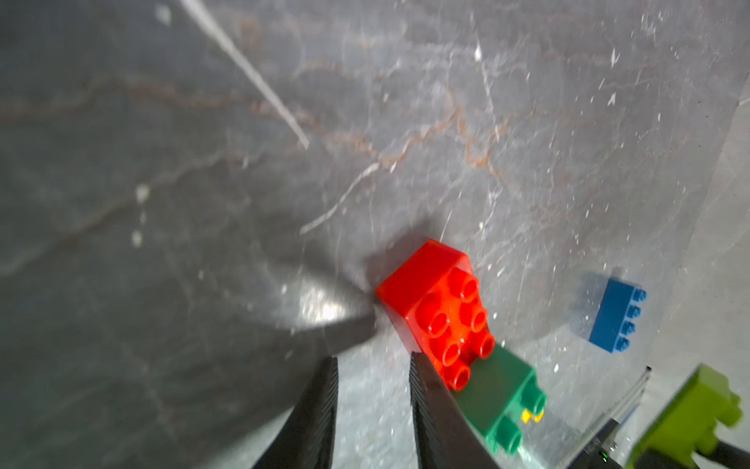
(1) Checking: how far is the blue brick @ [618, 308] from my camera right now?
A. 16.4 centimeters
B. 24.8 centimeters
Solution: B
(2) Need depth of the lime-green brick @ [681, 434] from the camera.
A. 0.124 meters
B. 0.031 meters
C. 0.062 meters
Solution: A
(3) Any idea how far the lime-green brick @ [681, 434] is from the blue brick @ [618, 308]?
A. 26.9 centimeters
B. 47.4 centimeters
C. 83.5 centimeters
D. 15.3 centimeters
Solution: D
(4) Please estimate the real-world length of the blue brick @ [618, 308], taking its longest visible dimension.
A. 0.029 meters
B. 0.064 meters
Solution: B
